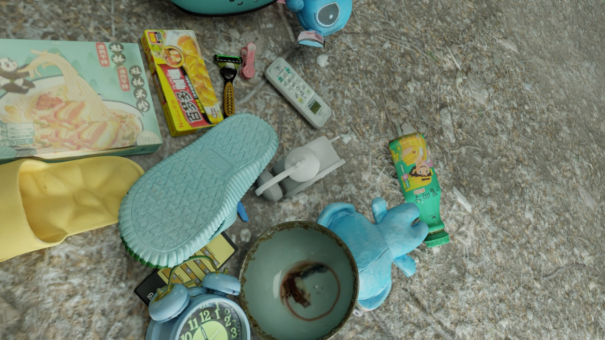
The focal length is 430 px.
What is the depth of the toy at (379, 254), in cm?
67.9
